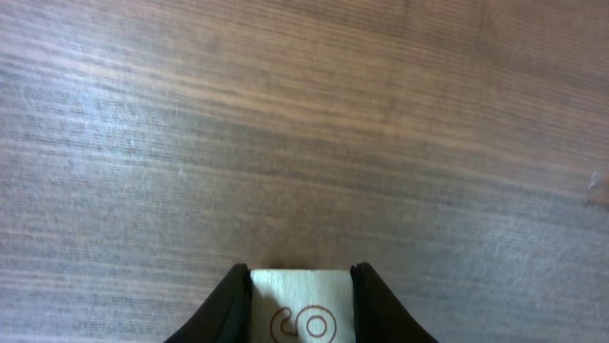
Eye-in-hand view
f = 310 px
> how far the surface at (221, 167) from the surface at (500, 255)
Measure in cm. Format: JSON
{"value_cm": 12.6}
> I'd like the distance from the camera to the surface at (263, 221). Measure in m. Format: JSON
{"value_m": 0.121}
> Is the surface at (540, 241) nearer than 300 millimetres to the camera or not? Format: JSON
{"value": true}
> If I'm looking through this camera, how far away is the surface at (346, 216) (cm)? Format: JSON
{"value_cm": 12.6}
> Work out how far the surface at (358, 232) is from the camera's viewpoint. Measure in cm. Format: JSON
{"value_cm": 12.6}
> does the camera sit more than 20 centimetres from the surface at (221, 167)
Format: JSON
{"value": false}
